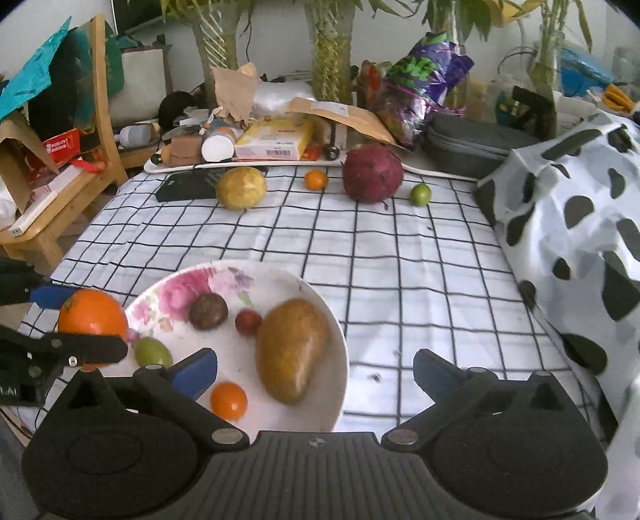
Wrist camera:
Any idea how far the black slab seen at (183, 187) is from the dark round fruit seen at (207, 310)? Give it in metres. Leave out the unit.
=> 0.26
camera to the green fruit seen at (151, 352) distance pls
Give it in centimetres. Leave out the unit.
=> 20
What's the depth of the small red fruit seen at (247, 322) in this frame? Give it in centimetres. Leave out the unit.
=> 23
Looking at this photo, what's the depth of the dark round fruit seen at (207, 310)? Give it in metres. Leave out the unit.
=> 0.23
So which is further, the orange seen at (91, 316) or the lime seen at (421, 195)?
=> lime
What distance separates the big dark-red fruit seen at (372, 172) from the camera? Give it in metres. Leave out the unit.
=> 0.32
